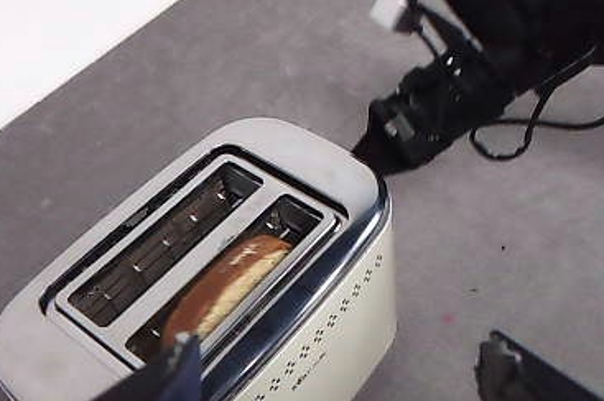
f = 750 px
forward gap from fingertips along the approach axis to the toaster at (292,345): 27 centimeters
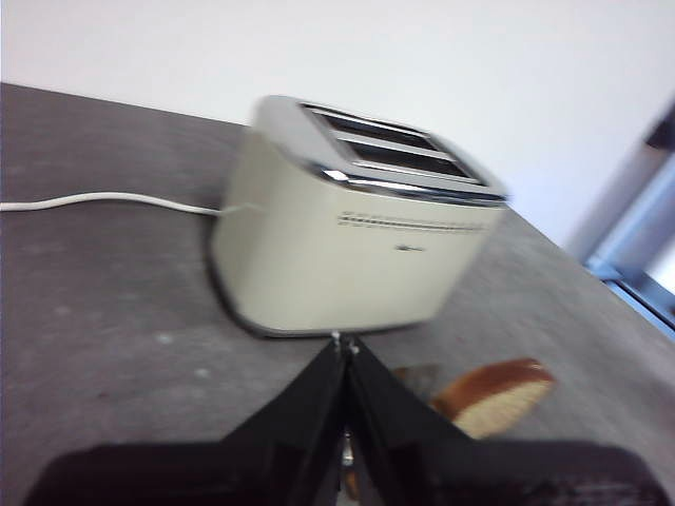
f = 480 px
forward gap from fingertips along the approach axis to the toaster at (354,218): 24 centimeters
